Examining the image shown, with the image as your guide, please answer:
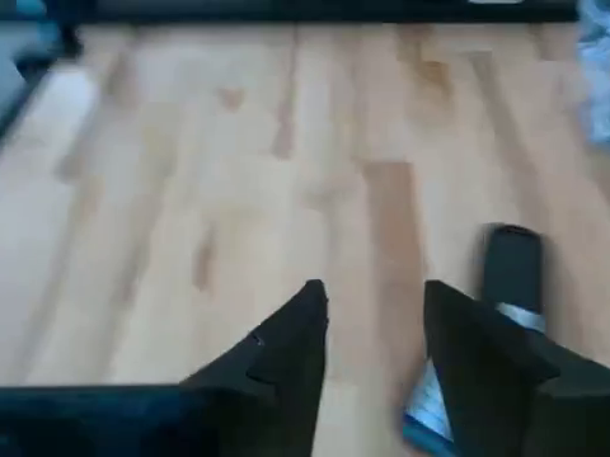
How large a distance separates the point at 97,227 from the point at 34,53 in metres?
0.231

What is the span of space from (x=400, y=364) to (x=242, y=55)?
1.025 ft

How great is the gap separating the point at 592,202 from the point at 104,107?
1.271ft

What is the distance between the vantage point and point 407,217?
274mm

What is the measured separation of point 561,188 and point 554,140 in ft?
0.165

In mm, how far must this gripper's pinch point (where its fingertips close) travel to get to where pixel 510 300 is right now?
142

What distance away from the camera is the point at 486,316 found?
7.9cm

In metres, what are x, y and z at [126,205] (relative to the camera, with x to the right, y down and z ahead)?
(-0.123, -0.016, 0.298)

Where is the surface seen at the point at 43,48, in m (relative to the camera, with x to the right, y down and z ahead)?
(-0.245, -0.170, 0.409)

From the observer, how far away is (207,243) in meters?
0.274

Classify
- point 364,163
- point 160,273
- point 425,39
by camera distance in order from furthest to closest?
point 425,39
point 364,163
point 160,273

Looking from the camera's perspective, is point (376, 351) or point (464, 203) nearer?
point (376, 351)

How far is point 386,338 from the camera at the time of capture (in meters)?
0.229

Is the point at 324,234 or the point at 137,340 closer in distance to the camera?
the point at 137,340

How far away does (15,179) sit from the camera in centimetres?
31.9

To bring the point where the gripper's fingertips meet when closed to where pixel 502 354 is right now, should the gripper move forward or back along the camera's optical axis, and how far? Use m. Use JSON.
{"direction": "back", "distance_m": 0.044}

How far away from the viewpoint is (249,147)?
0.322m

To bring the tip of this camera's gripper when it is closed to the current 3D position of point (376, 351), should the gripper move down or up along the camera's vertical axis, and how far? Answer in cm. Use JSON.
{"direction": "down", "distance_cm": 4.9}

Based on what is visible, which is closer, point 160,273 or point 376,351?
point 376,351

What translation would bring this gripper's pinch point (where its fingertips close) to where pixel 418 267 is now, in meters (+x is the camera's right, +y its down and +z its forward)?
(0.052, 0.005, 0.145)

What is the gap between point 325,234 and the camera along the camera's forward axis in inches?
10.69

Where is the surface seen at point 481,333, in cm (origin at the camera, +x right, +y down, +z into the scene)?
(3.2, 1.9, 7.2)

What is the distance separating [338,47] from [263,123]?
0.122m

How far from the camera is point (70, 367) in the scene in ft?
0.768

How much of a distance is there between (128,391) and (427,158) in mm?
297

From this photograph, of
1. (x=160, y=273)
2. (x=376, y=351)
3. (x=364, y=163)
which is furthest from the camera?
(x=364, y=163)

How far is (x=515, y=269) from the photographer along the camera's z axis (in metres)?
0.228
